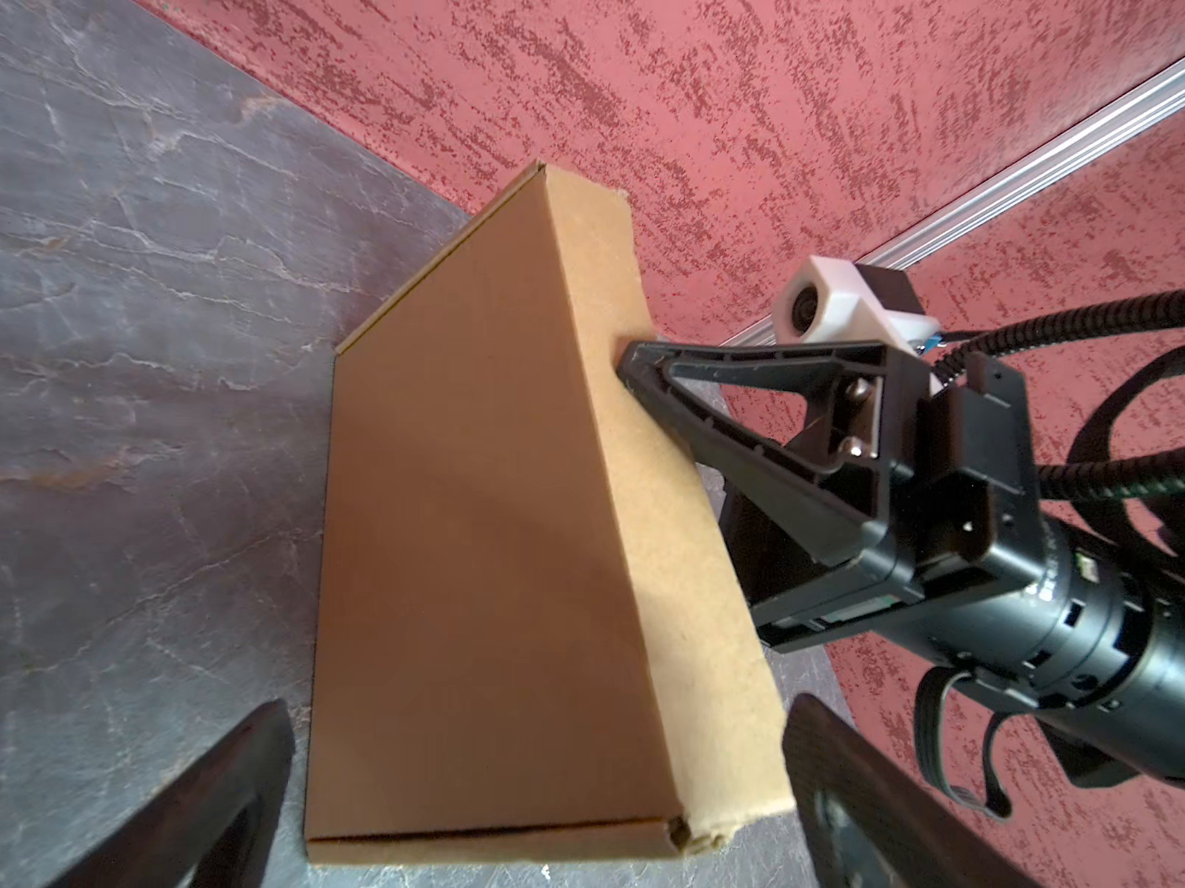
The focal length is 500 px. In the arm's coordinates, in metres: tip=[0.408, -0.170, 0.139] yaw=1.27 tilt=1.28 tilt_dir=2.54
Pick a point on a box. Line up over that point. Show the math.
Box: pixel (545, 707)
Spot straight below the gripper: (253, 797)
Error right in the picture ~ 0.025 m
Error up in the picture ~ 0.011 m
Picture right, in the arm's axes = (cos(yaw), sin(yaw)) = (cos(1.27), sin(1.27)) = (0.296, 0.955)
Picture up, in the arm's axes = (-sin(yaw), cos(yaw)) = (-0.955, 0.296)
Move = error right * picture right + error up * picture up = 0.025 * (0.296, 0.955) + 0.011 * (-0.955, 0.296) = (-0.003, 0.027) m
Goal = tip + move = (0.408, -0.170) + (-0.003, 0.027) = (0.405, -0.143) m
Distance to move = sqrt((-0.003)**2 + 0.027**2) = 0.027 m
Lined up before the move (within 0.02 m)? 0.027 >= 0.02, so no
